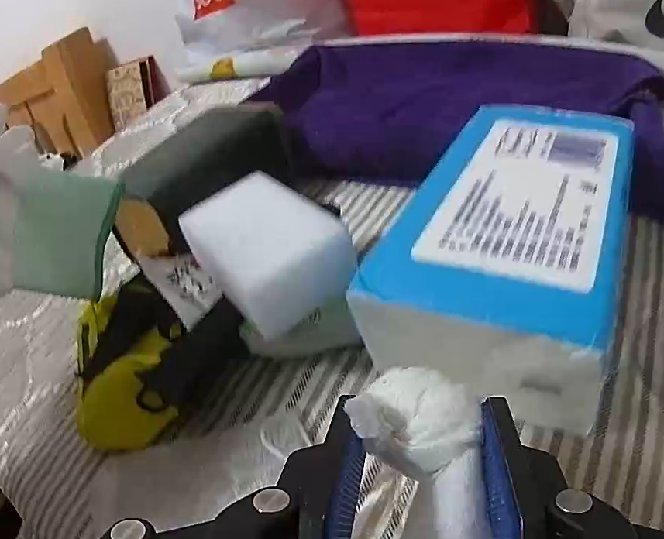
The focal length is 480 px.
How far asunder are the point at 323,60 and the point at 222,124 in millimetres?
225

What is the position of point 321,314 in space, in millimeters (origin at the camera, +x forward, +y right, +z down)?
(204, -4, 19)

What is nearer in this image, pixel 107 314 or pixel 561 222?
pixel 561 222

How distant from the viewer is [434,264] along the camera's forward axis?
16.1cm

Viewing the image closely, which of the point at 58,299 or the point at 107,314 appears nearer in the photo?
the point at 107,314

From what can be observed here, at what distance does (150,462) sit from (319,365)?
9.6 cm

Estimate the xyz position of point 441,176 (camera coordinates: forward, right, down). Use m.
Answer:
(0.203, 0.047, -0.041)

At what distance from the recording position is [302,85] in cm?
46.5

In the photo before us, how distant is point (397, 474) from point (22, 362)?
27.7 centimetres

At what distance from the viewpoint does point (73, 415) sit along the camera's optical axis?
0.238 m

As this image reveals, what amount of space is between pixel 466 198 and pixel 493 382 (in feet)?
0.244

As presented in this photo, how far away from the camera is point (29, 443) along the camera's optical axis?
23.0cm

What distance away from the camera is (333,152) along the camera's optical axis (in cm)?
32.0

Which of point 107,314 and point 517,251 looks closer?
point 517,251

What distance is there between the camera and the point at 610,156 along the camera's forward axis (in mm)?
184

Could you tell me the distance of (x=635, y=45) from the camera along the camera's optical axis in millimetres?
362

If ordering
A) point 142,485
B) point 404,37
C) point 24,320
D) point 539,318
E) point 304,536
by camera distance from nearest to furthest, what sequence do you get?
point 304,536, point 539,318, point 142,485, point 24,320, point 404,37

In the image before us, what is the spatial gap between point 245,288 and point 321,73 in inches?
14.60

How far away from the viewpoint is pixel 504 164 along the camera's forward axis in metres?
0.197

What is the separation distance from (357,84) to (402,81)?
0.161ft

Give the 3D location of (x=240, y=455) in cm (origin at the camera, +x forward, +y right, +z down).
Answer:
(19.4, -4.2, 7.9)

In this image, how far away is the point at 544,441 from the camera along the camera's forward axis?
159 millimetres

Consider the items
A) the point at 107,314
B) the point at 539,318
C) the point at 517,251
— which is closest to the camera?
the point at 539,318
